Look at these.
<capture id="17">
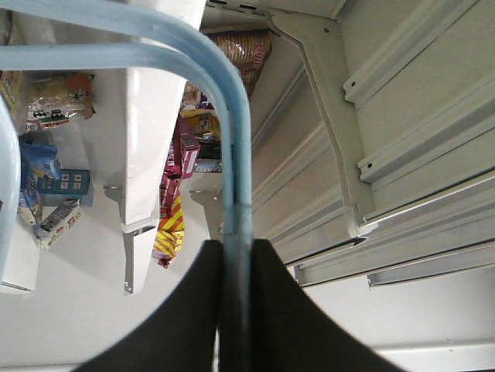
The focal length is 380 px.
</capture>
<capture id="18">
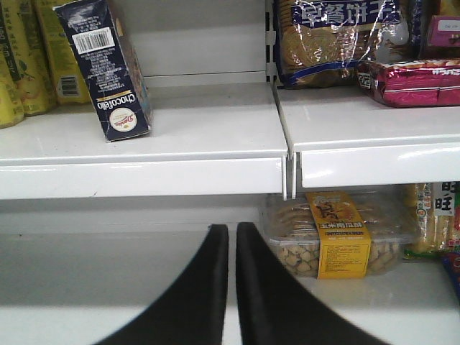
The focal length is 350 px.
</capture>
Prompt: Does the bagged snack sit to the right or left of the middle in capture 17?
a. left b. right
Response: a

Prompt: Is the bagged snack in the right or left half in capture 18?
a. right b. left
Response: a

